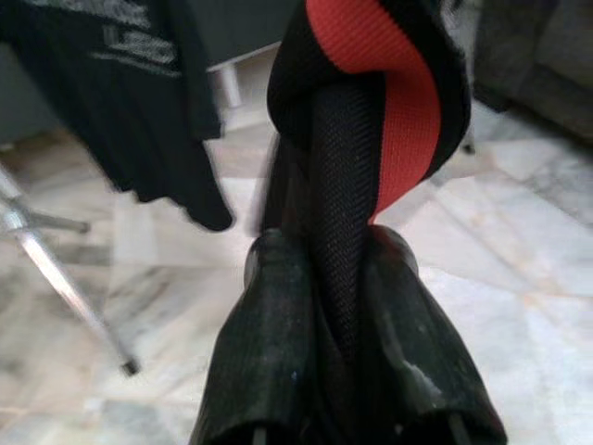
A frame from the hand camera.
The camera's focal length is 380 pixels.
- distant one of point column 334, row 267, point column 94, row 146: point column 94, row 146
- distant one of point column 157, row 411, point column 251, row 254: point column 157, row 411
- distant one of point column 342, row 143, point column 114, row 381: point column 114, row 381
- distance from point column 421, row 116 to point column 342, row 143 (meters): 0.017
